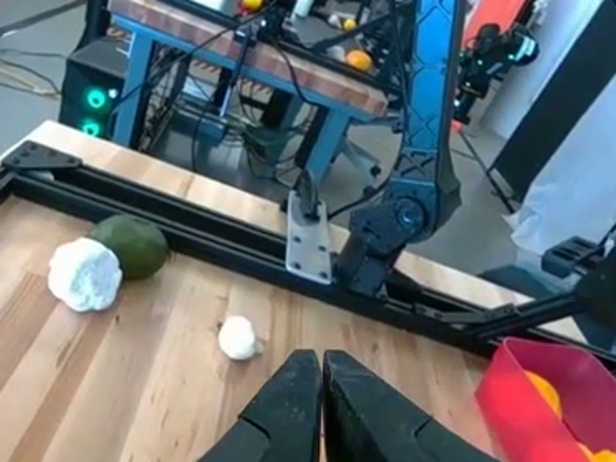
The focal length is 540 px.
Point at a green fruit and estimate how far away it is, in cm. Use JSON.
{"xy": [126, 232], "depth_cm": 46.4}
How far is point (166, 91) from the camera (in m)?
2.43
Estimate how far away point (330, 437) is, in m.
0.09
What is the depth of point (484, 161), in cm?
426.9
